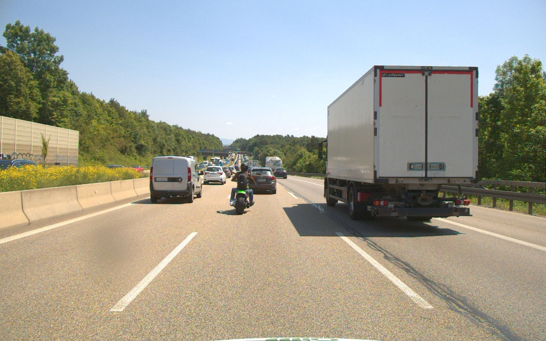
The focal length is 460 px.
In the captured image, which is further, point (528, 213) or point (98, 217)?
point (528, 213)

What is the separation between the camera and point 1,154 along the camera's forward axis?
47.0m

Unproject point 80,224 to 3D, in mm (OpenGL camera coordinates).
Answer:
(-5144, -1423, -11954)

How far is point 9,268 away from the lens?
6.87 meters

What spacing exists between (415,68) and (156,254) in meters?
7.05

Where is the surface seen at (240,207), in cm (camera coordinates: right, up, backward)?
(-116, -117, -1422)

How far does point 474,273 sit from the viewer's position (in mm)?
6934

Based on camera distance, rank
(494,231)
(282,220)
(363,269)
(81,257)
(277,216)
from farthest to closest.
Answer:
(277,216) > (282,220) > (494,231) > (81,257) > (363,269)

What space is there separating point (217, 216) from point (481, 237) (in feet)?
25.4

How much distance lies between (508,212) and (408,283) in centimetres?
1281

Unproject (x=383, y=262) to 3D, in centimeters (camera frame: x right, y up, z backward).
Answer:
(175, -149, -758)

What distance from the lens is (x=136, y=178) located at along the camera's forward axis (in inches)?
972

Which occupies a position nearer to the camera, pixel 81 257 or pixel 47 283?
pixel 47 283

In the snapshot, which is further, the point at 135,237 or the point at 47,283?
the point at 135,237

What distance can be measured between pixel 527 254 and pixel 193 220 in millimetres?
8475

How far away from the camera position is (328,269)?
7.02 m

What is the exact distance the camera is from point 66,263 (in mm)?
7322

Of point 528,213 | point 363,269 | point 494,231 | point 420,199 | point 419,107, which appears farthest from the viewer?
point 528,213

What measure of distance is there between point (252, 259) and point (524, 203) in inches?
664

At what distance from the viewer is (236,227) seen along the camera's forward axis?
38.8ft

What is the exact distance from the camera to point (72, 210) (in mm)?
14352

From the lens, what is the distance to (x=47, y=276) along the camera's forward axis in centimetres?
641

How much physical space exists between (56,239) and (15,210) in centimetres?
231
